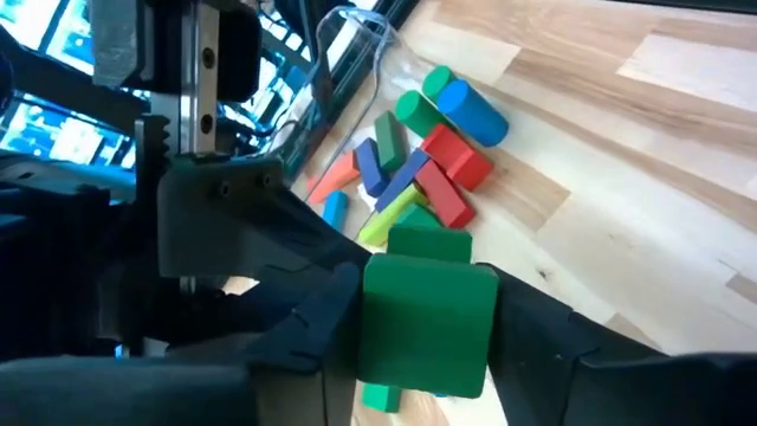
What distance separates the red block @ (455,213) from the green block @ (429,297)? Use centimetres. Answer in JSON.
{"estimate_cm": 24}
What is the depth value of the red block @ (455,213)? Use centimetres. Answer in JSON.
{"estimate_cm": 32}
